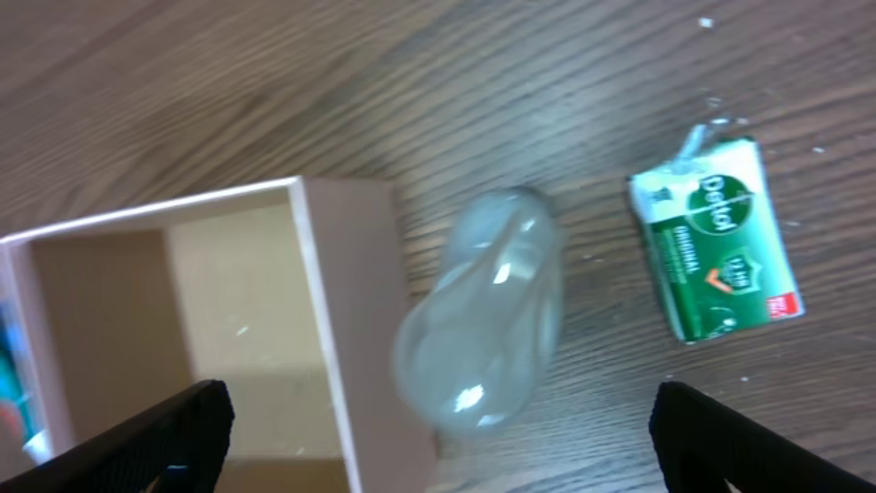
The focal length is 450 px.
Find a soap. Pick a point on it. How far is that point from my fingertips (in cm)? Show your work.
Where the fingertips would meet: pixel (433, 408), depth ≈ 9.5 cm
Soap: pixel (713, 256), depth ≈ 20.7 cm
Forward = object depth - fingertip depth = 20.7 - 9.5 = 11.2 cm
Right of the fingertips ≈ 13.2 cm
Down from the fingertips ≈ -2.9 cm
Distance = √(forward² + right² + down²) = √(11.2² + 13.2² + (-2.9)²) = 17.6 cm
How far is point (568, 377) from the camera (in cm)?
26.0
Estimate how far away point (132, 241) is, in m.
0.302
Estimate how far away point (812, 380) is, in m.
0.227
